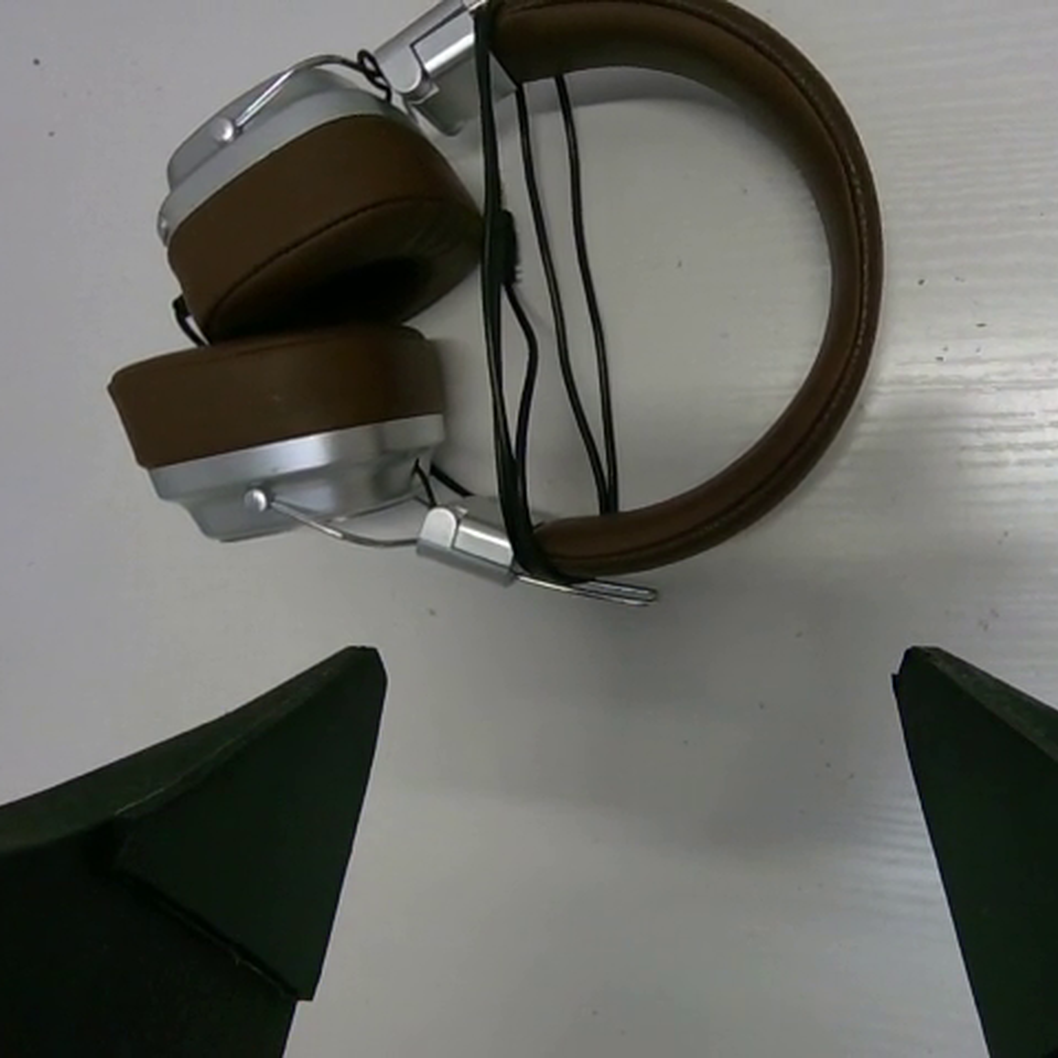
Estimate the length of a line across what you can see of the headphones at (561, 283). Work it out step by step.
Real size ≈ 16.8 cm
Edges: (158, 221), (873, 332)
Apparent size = √((873 - 158)² + (332 - 221)²) = 724 px
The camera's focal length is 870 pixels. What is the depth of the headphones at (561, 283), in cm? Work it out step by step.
Distance = focal length × real size / apparent size = 870 × 16.8 / 724 = 20.2 cm
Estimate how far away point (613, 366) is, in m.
0.244
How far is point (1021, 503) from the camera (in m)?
0.219
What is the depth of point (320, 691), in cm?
12.0
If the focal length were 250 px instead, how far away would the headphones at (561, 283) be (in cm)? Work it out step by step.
Distance = focal length × real size / apparent size = 250 × 16.8 / 724 = 5.8 cm
